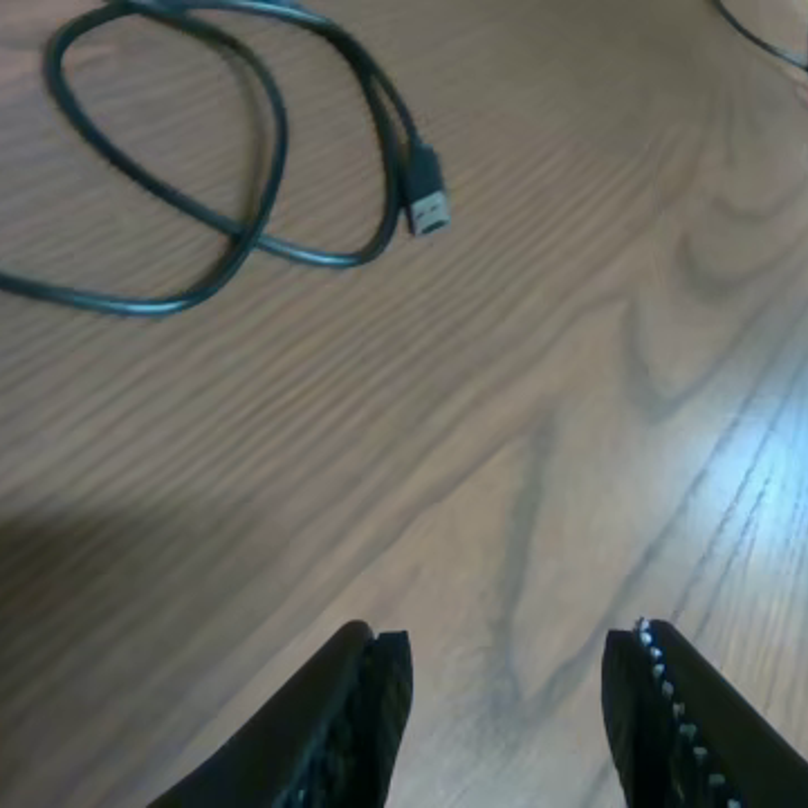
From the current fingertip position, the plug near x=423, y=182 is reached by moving 3.2 cm left, 2.7 cm up and 20.7 cm forward.
